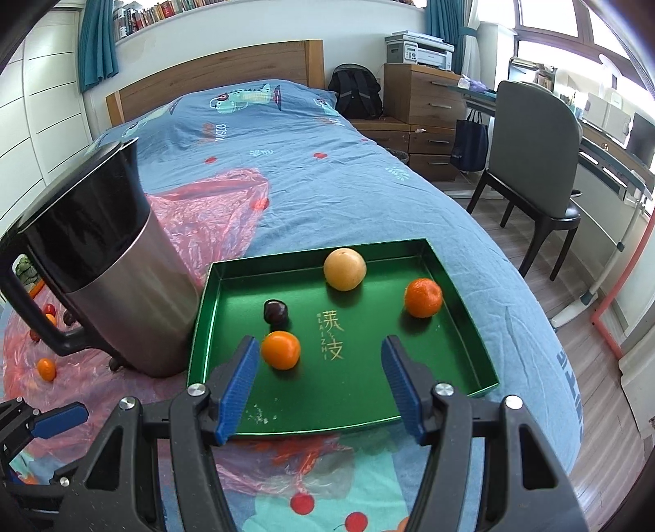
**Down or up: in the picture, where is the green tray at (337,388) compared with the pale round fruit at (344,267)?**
Down

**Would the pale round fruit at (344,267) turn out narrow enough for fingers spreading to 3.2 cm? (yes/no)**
No

